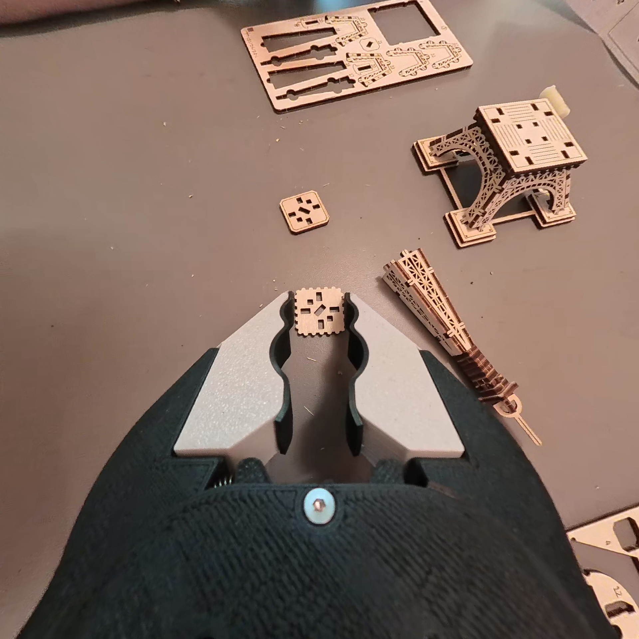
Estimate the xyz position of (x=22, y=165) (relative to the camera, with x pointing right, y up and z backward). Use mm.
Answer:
(-189, 98, -171)

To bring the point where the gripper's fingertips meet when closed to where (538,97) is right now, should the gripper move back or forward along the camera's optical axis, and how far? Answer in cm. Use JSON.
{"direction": "forward", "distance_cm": 5.4}

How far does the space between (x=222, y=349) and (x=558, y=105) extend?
11.33 inches

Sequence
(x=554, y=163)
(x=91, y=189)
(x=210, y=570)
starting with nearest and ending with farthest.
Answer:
(x=210, y=570) < (x=554, y=163) < (x=91, y=189)

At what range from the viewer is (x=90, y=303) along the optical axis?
0.149 m

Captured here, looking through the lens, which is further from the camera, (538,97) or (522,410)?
(538,97)

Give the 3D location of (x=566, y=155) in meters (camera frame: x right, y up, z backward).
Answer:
(0.135, 0.090, -0.146)

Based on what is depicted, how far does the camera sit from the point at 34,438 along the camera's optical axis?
12.9cm

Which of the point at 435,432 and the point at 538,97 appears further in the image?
the point at 538,97

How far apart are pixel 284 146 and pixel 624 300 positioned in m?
0.238

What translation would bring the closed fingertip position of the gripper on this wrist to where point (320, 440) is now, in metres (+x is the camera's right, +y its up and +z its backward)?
(0.001, -0.076, 0.017)

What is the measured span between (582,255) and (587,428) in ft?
0.351

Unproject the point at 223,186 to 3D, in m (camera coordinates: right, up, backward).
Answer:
(-0.063, 0.086, -0.174)

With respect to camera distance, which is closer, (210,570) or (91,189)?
(210,570)

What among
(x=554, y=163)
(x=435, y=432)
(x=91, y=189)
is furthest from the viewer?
(x=91, y=189)

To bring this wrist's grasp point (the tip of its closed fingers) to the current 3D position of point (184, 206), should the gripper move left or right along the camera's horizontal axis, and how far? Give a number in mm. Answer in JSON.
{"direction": "left", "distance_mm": 85}

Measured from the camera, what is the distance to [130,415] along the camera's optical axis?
0.134m

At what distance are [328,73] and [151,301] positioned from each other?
0.700 feet

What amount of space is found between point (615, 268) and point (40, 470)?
1.111 ft

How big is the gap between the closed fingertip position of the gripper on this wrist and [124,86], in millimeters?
212

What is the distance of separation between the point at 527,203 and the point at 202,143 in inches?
8.82

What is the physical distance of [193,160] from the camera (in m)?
0.179

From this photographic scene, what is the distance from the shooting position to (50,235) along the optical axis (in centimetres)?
15.9

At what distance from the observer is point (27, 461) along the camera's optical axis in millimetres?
126

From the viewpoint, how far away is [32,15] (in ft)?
0.668

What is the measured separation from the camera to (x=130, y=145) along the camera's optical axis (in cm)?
17.9

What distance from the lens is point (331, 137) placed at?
7.47 inches
